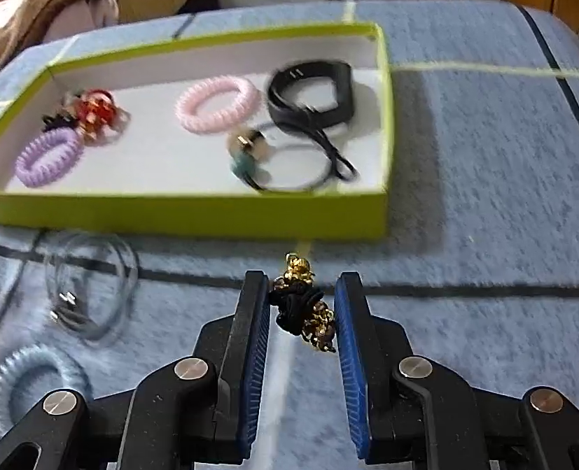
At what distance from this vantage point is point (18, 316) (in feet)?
0.618

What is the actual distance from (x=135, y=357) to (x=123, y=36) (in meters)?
0.342

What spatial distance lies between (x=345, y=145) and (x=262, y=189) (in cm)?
5.1

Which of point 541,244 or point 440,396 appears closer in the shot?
point 440,396

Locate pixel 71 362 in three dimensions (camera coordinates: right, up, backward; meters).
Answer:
(-0.094, -0.058, -0.165)

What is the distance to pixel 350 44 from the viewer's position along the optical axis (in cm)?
25.8

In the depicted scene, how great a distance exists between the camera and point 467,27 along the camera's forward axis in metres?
0.283

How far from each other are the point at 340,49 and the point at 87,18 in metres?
0.759

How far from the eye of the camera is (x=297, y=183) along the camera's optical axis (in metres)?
0.214

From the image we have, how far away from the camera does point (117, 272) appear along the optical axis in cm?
19.6

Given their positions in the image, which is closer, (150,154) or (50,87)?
(150,154)

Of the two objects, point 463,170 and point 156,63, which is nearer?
point 463,170

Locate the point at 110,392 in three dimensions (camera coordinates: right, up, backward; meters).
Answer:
(-0.073, -0.067, -0.160)

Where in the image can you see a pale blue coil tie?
(39, 384)

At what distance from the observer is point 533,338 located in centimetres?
14.2

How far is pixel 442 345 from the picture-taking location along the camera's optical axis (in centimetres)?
15.0

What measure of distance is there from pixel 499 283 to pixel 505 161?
73 mm

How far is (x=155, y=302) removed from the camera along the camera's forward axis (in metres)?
0.184

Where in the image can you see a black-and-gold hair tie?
(302, 303)
